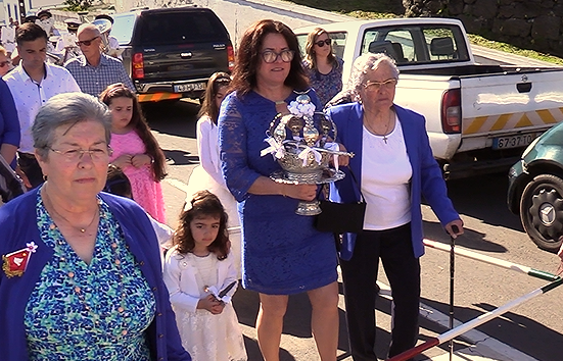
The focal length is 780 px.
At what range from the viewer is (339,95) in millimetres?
5202

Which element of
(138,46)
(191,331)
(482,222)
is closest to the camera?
(191,331)

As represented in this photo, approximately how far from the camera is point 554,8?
14.4m

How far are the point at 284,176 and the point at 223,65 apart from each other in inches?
444

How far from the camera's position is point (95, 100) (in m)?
2.53

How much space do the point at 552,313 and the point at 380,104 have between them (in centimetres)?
236

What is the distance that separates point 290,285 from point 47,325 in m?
1.83

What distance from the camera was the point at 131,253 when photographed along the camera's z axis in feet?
8.14

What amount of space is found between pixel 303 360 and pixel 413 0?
1356cm

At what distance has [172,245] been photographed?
4.23 metres

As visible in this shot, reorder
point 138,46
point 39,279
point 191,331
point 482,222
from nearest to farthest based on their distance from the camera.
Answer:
point 39,279 → point 191,331 → point 482,222 → point 138,46

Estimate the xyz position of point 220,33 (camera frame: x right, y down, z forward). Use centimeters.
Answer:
(-117, -283, 1521)

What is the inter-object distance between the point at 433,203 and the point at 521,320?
1.65 metres

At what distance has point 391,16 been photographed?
59.9ft

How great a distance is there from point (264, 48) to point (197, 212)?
2.99ft

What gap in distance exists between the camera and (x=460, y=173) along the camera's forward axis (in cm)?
791

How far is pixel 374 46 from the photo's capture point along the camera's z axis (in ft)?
30.7

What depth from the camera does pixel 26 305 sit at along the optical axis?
229 cm

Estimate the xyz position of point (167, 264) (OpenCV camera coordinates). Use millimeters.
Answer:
(-602, 445, 4117)

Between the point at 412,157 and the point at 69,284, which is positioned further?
the point at 412,157

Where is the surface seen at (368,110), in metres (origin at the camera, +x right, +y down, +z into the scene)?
(0.46, -0.37, 4.16)

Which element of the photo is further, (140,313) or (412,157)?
(412,157)

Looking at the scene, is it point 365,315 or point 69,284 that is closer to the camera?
point 69,284
